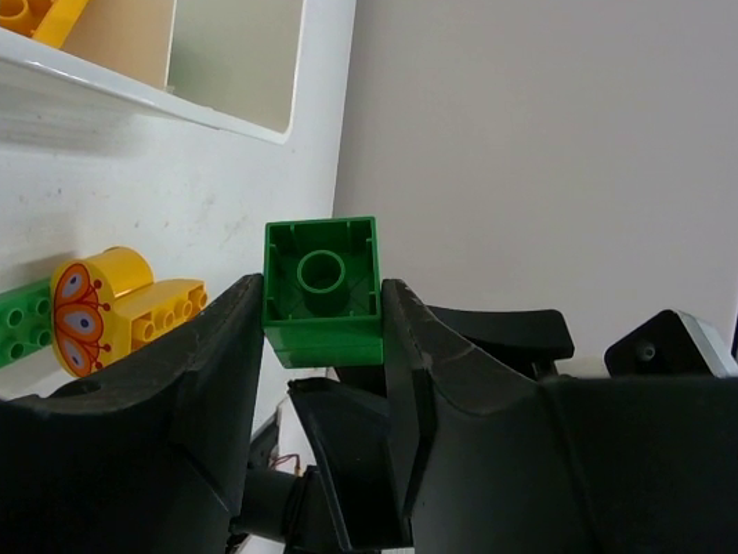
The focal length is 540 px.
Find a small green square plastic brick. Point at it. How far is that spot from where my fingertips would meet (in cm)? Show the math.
Where the fingertips would meet: pixel (331, 289), depth ≈ 14.9 cm
Small green square plastic brick: pixel (319, 263), depth ≈ 15.5 cm
Forward = object depth − fingertip depth = 15.5 − 14.9 = 0.6 cm
Right of the fingertips ≈ -0.3 cm
Down from the fingertips ≈ -0.7 cm
Total distance = √(forward² + right² + down²) = √(0.6² + (-0.3)² + (-0.7)²) = 1.0 cm
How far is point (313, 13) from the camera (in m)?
0.58
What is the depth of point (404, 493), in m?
0.10
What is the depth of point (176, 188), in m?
0.37
